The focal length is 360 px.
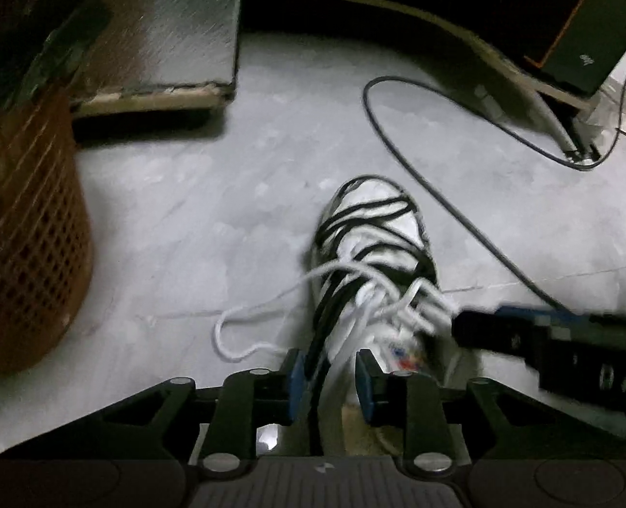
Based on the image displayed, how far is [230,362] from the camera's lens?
0.26 m

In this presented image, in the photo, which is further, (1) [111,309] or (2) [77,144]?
(2) [77,144]

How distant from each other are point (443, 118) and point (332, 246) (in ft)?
1.19

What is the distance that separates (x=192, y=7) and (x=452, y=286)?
1.153ft

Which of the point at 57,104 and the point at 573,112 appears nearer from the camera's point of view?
the point at 57,104

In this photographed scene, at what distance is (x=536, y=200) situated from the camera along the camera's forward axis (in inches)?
17.63

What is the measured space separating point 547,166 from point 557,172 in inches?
0.99

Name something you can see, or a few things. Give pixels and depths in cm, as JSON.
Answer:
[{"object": "grey floor", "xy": [187, 197], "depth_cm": 32.7}]

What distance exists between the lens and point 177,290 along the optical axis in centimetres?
27.8

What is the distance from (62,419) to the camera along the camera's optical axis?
201mm

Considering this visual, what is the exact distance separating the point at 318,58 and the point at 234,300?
425mm

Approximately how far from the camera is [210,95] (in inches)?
12.25

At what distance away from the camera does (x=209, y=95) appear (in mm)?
311

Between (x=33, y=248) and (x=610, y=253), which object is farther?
(x=610, y=253)

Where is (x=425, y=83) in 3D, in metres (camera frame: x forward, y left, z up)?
(0.545, -0.188, 0.293)

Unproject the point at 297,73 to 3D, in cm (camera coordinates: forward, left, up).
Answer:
(47.6, 2.5, 26.2)

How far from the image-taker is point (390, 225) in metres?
0.27

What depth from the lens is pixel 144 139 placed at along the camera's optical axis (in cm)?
35.6
